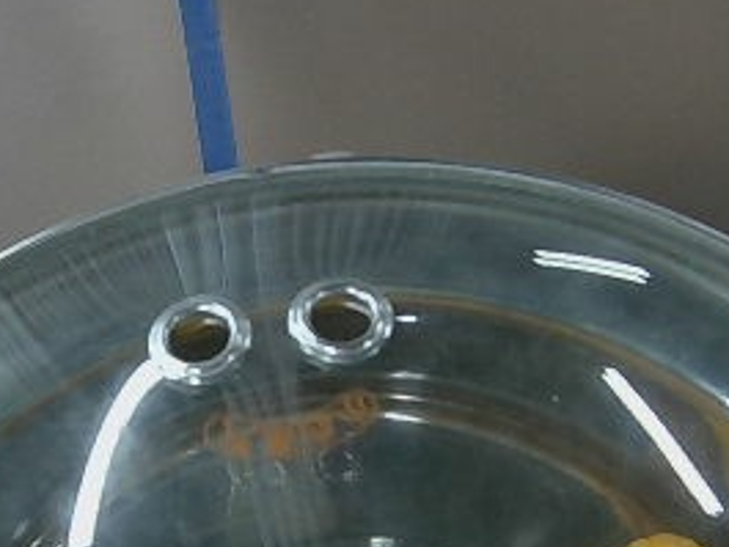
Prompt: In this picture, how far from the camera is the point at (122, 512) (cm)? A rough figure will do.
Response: Roughly 24 centimeters.

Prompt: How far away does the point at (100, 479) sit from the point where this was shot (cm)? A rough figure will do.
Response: Roughly 24 centimeters.

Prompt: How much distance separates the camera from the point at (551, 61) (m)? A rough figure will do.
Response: Roughly 0.37 meters.

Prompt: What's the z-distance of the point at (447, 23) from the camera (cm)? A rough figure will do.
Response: Roughly 38 centimeters.

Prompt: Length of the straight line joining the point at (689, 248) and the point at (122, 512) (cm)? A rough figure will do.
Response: Roughly 12 centimeters.

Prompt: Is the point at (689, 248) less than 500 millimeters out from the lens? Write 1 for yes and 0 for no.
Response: 1

